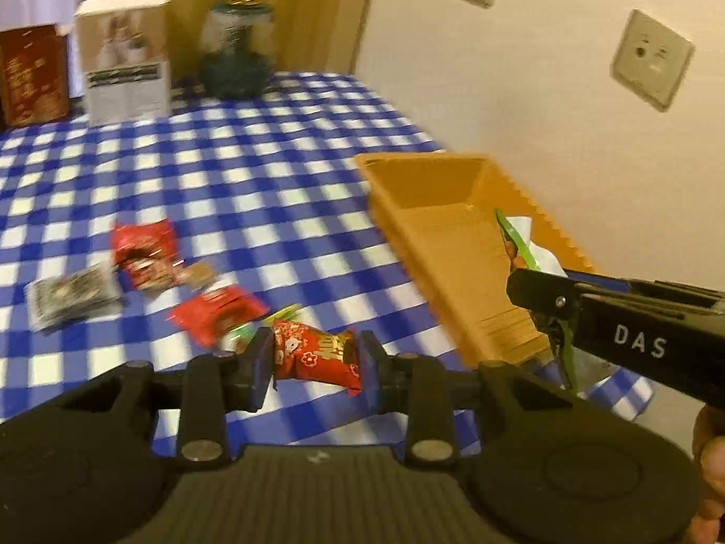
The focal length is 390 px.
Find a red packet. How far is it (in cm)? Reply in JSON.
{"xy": [218, 312], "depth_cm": 29.7}
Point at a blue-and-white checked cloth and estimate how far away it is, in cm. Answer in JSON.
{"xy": [259, 188], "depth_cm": 46.3}
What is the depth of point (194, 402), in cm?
7.5
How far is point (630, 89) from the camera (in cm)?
31.4
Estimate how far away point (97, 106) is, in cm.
50.0
